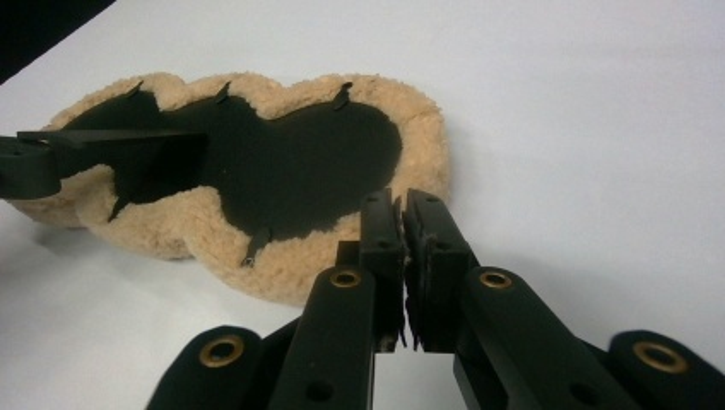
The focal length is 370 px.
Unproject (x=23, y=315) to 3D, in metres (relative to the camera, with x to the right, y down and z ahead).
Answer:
(-0.185, 0.061, 0.202)

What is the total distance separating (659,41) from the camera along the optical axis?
0.21 m

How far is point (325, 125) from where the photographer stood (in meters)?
0.19

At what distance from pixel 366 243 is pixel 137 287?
16.8cm

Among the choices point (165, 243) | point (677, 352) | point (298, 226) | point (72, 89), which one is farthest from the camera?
point (72, 89)

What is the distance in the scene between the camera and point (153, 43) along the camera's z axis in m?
0.40

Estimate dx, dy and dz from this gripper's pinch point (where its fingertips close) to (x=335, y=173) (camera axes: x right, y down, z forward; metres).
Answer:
(-0.021, -0.021, 0.055)

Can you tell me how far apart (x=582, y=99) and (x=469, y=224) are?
99 mm

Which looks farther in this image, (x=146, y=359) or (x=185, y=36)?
(x=185, y=36)

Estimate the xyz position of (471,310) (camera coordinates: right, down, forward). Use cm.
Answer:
(2.0, 1.9, 6.7)

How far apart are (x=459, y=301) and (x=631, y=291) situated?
10.0cm

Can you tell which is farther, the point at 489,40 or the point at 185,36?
the point at 185,36

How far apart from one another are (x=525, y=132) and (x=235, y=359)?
18.2 centimetres

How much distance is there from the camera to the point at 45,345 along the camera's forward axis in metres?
0.18

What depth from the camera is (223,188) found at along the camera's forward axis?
0.18 meters

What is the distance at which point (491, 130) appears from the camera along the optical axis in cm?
19.8

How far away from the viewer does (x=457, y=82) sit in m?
0.23

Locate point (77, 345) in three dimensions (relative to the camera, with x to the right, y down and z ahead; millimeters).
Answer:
(-139, 69, 180)

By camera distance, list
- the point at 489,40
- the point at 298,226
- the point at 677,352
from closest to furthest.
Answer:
the point at 677,352 → the point at 298,226 → the point at 489,40

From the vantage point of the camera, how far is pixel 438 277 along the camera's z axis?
7.5 centimetres

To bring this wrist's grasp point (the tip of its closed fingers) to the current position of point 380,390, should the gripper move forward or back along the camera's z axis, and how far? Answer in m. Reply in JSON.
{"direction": "forward", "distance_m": 0.022}

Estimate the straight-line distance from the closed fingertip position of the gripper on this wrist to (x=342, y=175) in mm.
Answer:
60

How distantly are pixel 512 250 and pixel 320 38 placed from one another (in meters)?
0.24

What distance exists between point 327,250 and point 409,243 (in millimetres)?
47

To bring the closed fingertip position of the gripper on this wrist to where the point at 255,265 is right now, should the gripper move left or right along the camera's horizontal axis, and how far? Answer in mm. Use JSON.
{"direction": "left", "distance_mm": 51}

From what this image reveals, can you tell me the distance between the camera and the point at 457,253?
0.07 metres

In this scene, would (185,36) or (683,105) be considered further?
(185,36)
